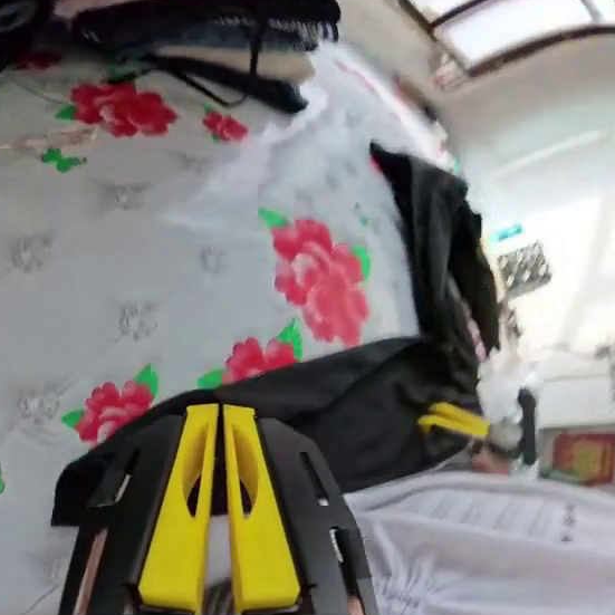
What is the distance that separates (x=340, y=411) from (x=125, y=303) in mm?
329

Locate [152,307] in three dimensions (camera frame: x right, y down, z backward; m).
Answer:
(-0.167, -0.007, -0.321)

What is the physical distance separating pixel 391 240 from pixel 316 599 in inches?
29.99

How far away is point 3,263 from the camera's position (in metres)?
0.228

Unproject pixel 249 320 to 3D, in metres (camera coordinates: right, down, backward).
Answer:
(-0.073, 0.016, -0.401)

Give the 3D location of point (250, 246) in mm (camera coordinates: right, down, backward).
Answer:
(-76, -88, -449)

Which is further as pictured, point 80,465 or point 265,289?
point 265,289

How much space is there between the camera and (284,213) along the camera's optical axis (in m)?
0.523

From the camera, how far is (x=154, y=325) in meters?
0.316

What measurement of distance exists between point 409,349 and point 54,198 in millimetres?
618

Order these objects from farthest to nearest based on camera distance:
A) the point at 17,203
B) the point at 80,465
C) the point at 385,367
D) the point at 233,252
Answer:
the point at 385,367
the point at 233,252
the point at 17,203
the point at 80,465

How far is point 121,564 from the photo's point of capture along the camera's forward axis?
0.141ft

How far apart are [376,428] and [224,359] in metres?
0.288

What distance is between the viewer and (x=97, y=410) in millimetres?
243

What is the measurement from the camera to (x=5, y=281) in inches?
8.79

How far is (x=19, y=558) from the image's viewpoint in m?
0.132

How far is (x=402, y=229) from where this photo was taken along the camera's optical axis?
82.1 centimetres

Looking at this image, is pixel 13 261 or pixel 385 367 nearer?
pixel 13 261

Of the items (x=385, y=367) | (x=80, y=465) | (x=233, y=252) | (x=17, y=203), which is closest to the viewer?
(x=80, y=465)

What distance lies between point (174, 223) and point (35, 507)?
359 millimetres

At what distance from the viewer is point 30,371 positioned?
0.214m

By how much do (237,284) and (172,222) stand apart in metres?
0.114

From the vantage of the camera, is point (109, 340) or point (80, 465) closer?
point (80, 465)
